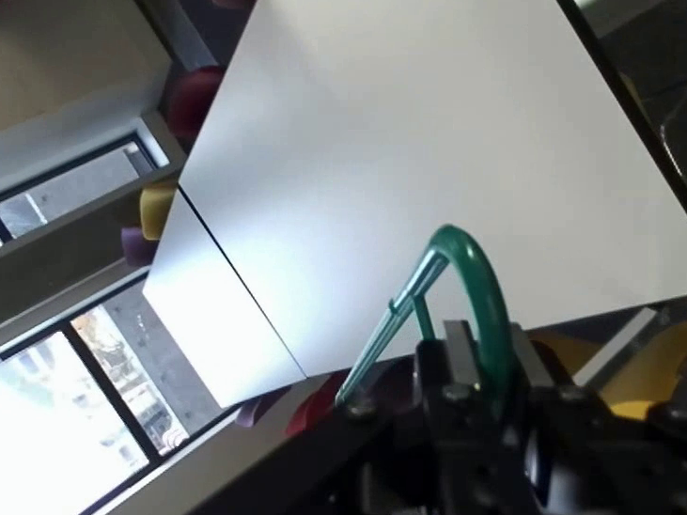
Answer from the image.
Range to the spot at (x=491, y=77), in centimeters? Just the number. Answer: 86.4
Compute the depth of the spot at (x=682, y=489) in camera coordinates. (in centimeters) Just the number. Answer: 9.0
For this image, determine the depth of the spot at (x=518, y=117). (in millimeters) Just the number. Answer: 865
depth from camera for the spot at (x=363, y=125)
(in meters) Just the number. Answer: 1.143
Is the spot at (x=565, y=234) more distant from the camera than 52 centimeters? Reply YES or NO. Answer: YES.
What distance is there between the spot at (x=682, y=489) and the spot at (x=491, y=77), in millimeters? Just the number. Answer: 834
